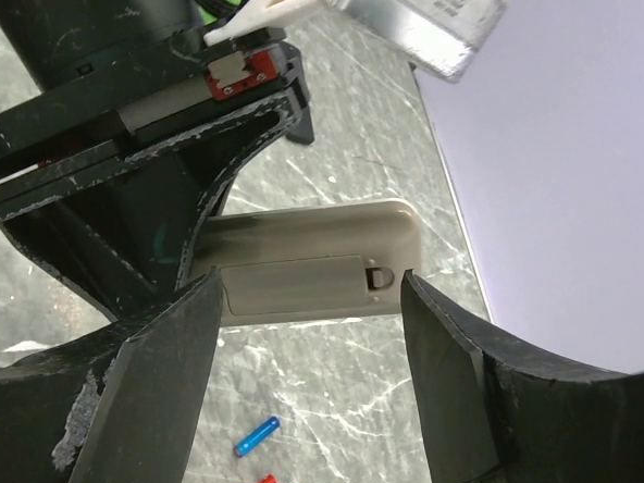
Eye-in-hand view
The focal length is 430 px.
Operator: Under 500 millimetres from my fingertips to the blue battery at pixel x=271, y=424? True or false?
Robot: true
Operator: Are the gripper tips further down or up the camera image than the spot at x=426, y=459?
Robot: up
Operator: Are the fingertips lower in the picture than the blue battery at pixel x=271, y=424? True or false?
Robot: false
